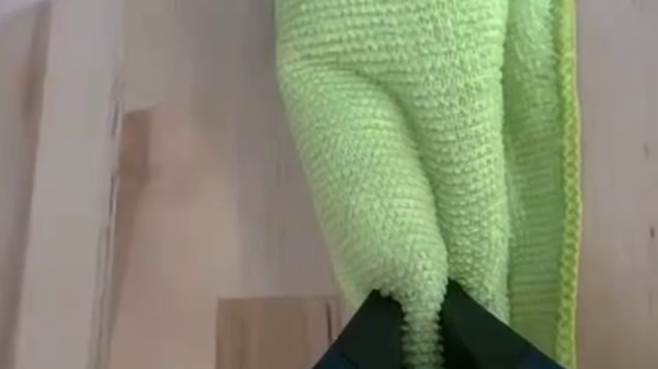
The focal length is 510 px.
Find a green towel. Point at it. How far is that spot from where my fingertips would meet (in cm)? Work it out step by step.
Where the fingertips would meet: pixel (420, 309), depth: about 10.9 cm
Green towel: pixel (427, 21), depth: about 10.2 cm
Ahead = object depth - fingertip depth = 10.2 - 10.9 = -0.7 cm
Right of the fingertips: about 0.1 cm
Down from the fingertips: about -5.9 cm
Total distance = sqrt(ahead^2 + right^2 + down^2) = sqrt((-0.7)^2 + 0.1^2 + (-5.9)^2) = 5.9 cm
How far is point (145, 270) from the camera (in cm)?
14.3
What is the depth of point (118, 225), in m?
0.150
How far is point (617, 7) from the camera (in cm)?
10.3
